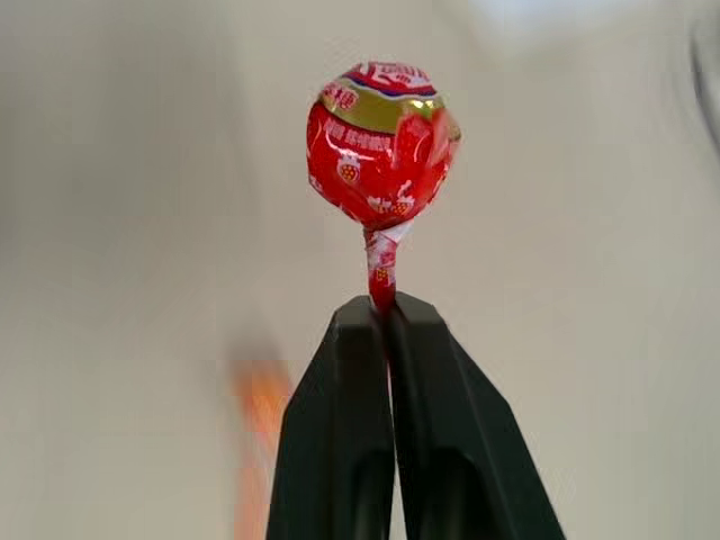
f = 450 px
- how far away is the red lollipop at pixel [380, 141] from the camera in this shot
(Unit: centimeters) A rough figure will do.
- 8 cm
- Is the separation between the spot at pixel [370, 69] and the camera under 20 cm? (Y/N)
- Y
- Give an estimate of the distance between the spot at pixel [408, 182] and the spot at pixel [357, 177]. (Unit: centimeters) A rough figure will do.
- 1 cm
